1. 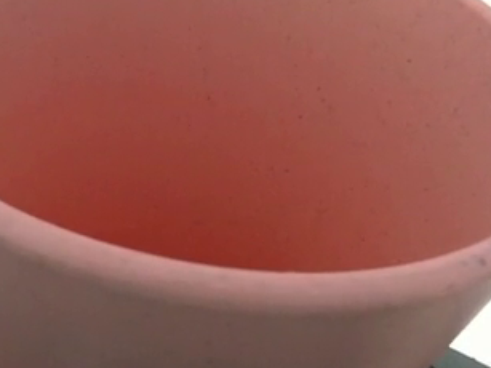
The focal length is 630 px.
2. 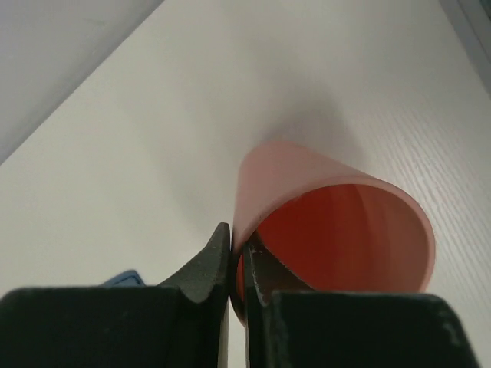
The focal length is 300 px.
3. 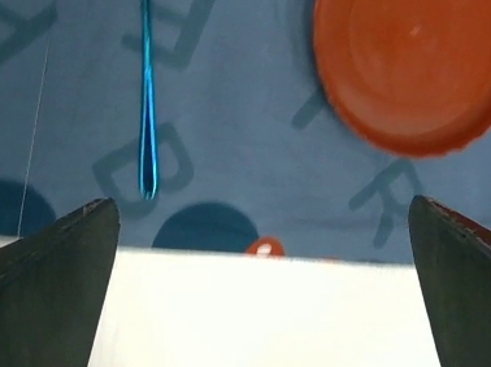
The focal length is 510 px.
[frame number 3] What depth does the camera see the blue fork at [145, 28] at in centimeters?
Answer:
The camera is 29.5 centimeters from the blue fork at [145, 28].
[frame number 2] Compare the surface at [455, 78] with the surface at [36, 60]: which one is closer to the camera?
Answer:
That would be the surface at [455, 78].
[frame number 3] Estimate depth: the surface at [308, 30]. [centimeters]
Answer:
The camera is 32.1 centimeters from the surface at [308, 30].
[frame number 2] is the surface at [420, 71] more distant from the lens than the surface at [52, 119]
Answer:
No.
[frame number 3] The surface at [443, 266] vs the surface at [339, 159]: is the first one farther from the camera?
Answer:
No.
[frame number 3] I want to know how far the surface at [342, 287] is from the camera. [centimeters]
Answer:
Maybe 36.9 centimeters.
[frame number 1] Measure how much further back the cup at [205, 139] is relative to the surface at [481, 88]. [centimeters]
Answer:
Roughly 3.2 centimeters.
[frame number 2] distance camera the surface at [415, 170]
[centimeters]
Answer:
Somewhere near 21.4 centimeters.
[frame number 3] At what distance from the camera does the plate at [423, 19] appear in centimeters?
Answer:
Close to 33.9 centimeters.
